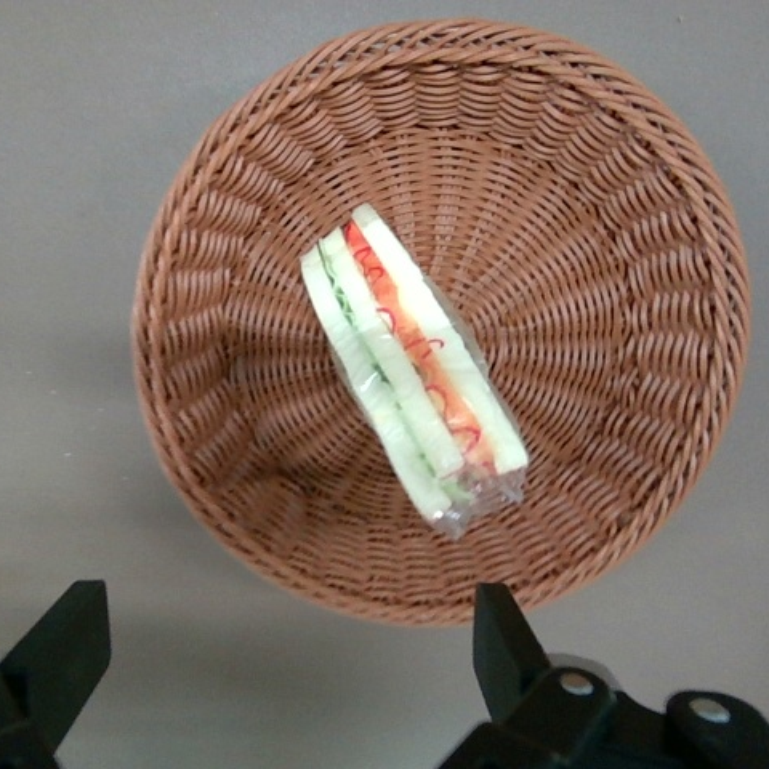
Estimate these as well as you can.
If the basket near (226,289) gets towed away from the middle of the image, which side goes first, left or right?
[A] left
[B] right
[A] left
Moving the basket near (226,289) away from the photo's centre by pushing: which side is the pusher on, right or left?
[A] right
[B] left
[A] right
